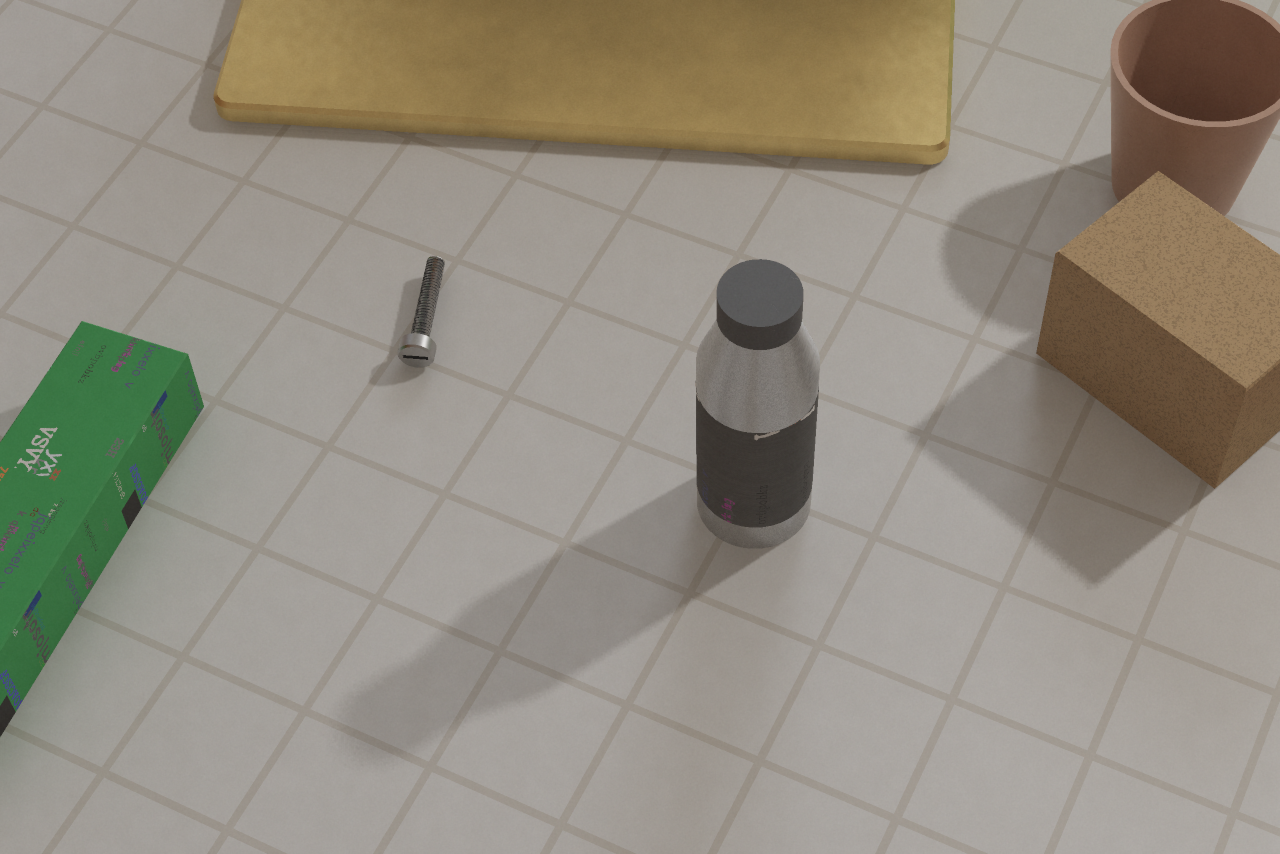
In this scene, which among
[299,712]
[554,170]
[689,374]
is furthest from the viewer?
[554,170]

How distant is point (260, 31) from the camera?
3.359 feet

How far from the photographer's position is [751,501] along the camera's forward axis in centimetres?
84.4

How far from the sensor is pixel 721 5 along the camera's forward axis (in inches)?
40.41

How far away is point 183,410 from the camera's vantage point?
89.8cm

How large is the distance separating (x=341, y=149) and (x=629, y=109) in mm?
128

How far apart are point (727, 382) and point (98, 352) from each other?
260 mm

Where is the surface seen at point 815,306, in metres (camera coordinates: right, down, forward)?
(0.073, -0.050, 0.939)

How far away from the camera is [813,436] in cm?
83.4

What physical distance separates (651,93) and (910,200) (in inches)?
4.88

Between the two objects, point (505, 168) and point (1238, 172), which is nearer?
point (1238, 172)

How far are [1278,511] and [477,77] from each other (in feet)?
1.286

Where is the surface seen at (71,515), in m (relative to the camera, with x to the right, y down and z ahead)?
(-0.212, 0.033, 0.843)

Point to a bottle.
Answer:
[756, 408]

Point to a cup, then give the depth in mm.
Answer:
(1194,82), 961 mm

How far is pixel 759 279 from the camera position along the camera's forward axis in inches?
30.79

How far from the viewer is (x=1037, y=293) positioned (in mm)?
940

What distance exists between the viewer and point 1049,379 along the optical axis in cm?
91.4

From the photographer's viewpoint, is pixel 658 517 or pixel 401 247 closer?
pixel 658 517
